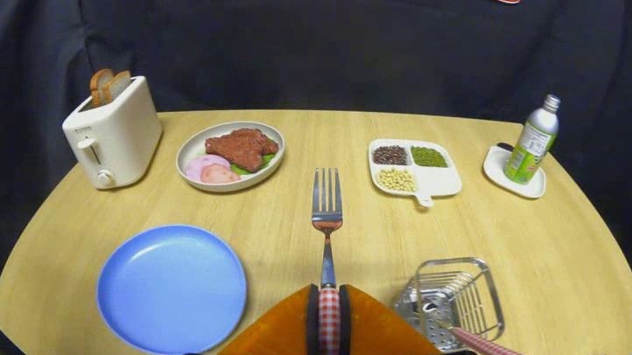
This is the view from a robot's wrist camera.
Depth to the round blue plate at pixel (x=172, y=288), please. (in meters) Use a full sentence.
In this image, the depth of the round blue plate at pixel (x=172, y=288) is roughly 0.289 meters.
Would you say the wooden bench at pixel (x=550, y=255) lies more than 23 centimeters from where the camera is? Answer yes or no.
yes
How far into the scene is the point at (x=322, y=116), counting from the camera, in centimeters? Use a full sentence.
The distance between the lens and the point at (x=322, y=116) is 63.3 centimeters.
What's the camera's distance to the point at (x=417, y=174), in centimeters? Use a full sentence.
The range from the camera to the point at (x=417, y=174) is 43.6 centimeters.
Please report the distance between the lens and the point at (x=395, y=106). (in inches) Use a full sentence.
In camera coordinates, the point at (x=395, y=106) has a depth of 27.9 inches.
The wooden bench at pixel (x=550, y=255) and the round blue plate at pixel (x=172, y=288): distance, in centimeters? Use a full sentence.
Between the wooden bench at pixel (x=550, y=255) and the round blue plate at pixel (x=172, y=288), the distance is 51.3 centimeters.
